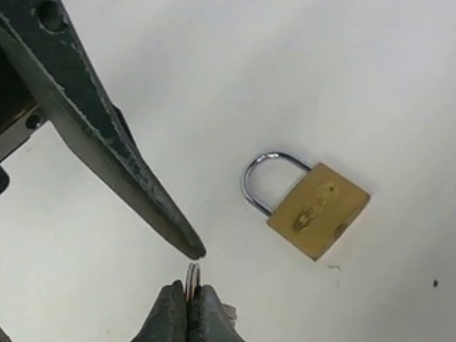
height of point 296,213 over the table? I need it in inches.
roughly 0.6 inches

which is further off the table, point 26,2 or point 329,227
point 26,2

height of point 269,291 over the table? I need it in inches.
roughly 0.0 inches

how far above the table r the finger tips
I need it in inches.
roughly 12.1 inches

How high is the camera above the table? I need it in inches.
roughly 17.4 inches

